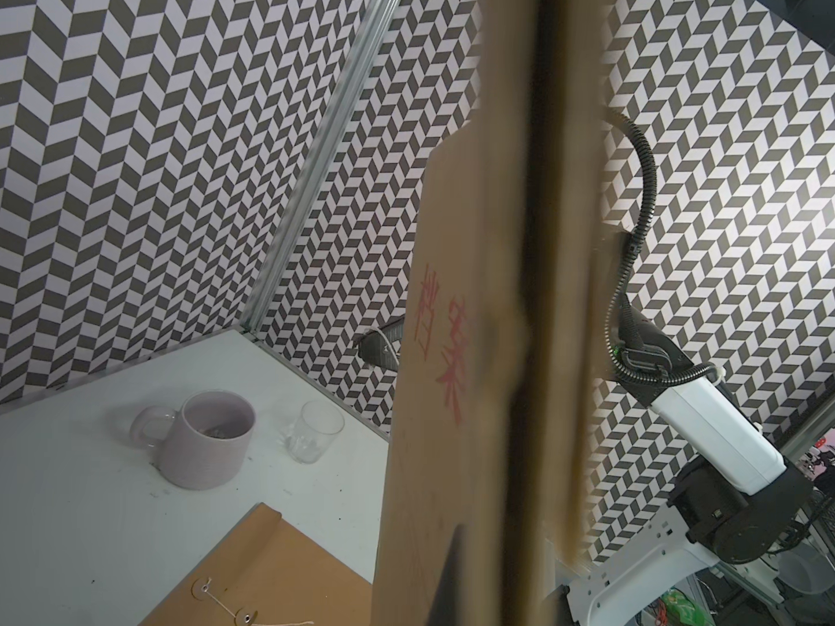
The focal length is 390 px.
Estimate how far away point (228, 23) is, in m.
0.466
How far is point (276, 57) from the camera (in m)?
0.551
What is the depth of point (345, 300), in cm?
81.6
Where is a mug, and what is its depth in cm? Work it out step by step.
Position in the image: (202, 453)
Edges: (186, 401), (210, 487)
Apparent size = √((210 − 186)² + (487 − 401)²) = 89 px
Physical size ≈ 11.3 cm
Distance = focal length × physical size / apparent size = 390 × 11.3 / 89 = 49.5 cm
